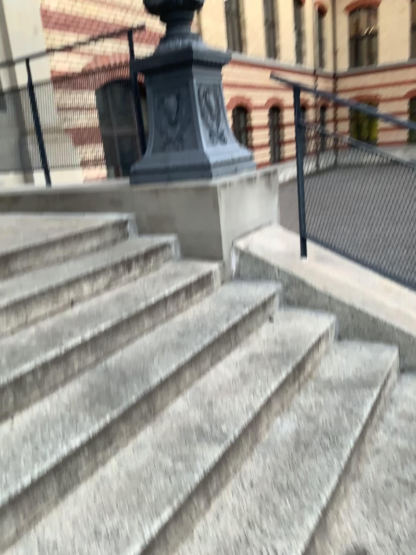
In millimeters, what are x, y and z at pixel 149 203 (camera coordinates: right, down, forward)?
(-359, -422, 2891)

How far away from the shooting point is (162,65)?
2.83 meters

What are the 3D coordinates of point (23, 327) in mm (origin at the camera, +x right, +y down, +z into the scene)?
(-742, 226, 1874)

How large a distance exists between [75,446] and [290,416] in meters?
0.89

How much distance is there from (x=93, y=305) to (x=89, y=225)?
75 cm

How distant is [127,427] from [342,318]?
56.6 inches

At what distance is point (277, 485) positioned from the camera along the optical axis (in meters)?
1.55

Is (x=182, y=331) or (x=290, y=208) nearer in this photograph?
(x=182, y=331)

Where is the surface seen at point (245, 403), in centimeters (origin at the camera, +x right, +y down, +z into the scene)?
(14, 49, 173)

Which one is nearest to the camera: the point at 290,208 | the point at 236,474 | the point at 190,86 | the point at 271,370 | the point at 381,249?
the point at 236,474

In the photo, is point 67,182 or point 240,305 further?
point 67,182

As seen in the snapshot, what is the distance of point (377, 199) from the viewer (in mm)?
2527

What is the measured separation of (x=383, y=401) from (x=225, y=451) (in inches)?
39.6

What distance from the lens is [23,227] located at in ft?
8.37

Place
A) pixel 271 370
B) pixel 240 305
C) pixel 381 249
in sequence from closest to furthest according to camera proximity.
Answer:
pixel 271 370 < pixel 240 305 < pixel 381 249

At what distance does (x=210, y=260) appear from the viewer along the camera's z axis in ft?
9.00

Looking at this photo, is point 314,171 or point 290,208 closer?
point 314,171

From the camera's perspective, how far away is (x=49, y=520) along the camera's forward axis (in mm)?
1290

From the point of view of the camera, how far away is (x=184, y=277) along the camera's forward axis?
8.05ft

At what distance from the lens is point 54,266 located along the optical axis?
2305 mm

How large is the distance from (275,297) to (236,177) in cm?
78

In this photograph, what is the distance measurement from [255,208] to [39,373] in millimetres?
1838

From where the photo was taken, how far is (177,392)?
183 cm
